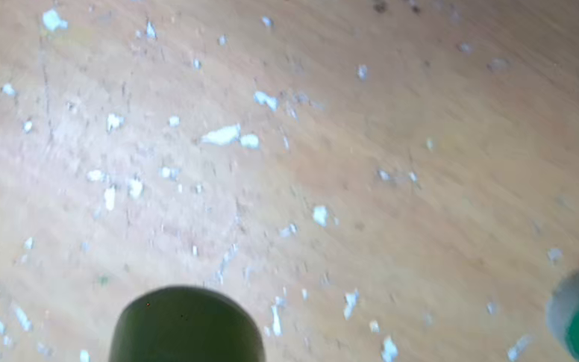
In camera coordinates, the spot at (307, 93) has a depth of 18 centimetres.
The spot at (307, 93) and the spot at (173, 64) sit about 5 centimetres from each other.
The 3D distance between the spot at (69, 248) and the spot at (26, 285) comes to 3 centimetres.
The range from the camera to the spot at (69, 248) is 20 centimetres.
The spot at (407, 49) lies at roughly 17 centimetres from the camera.
